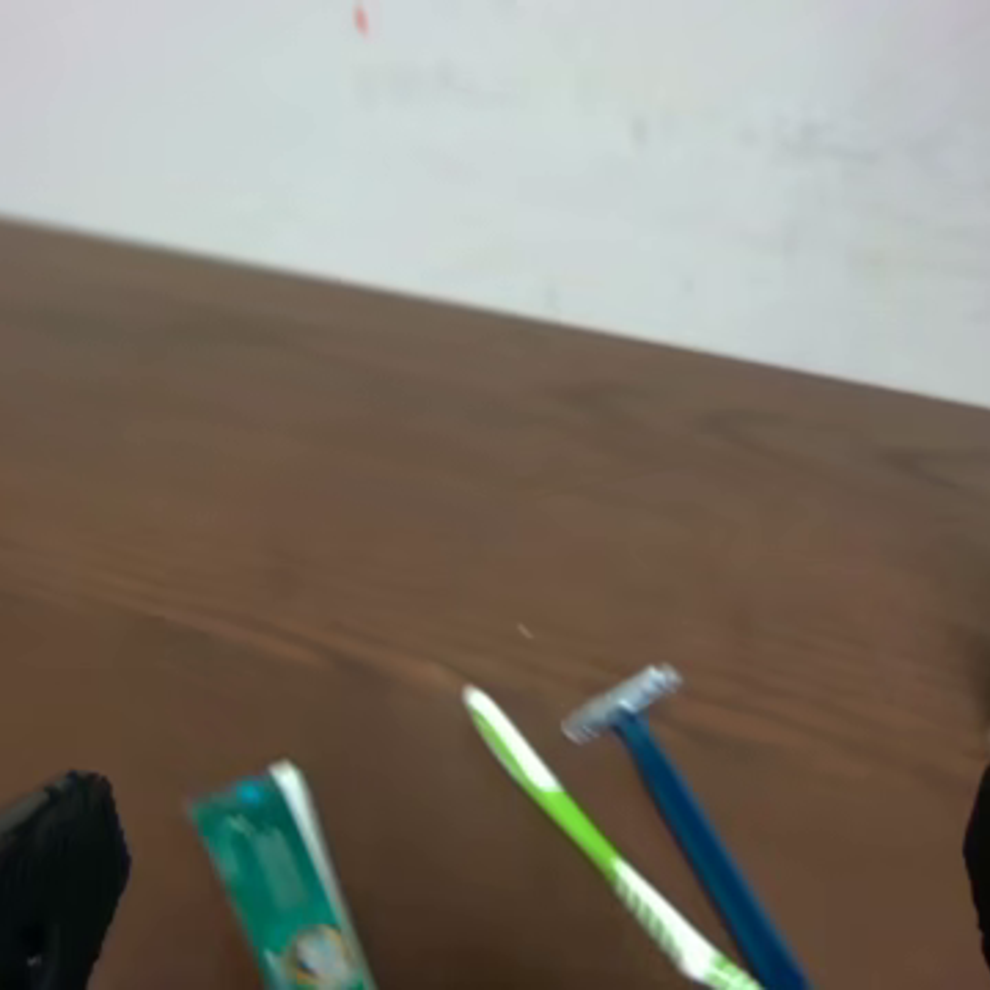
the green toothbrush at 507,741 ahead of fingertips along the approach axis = 16.2 cm
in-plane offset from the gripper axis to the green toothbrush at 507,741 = 0.5 cm to the left, then 13.3 cm down
